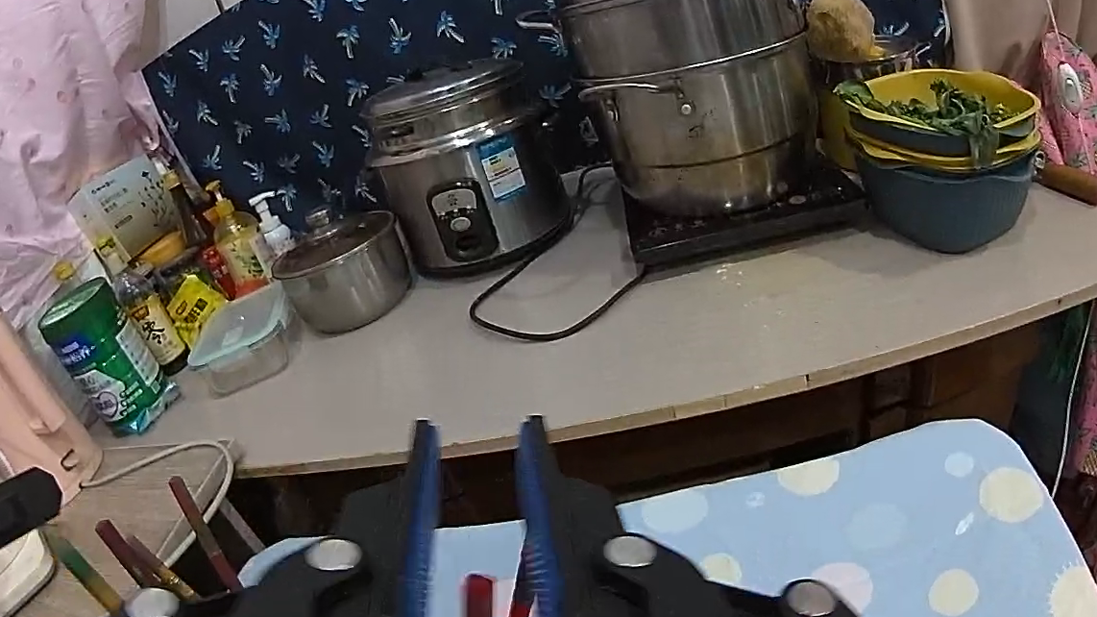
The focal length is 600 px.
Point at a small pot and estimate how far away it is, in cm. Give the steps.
Location: (341, 274)
Edges: (320, 208), (360, 327)
Size in the image = sqrt((360 - 320)**2 + (327 - 208)**2) = 126 px
Physical size ~ 17.2 cm
Depth = focal length * physical size / size in the image = 600 * 17.2 / 126 = 81.9 cm
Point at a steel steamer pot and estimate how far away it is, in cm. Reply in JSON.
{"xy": [677, 13], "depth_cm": 51.4}
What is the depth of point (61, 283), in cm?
81.8
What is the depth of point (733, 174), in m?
0.586
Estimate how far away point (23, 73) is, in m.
0.745
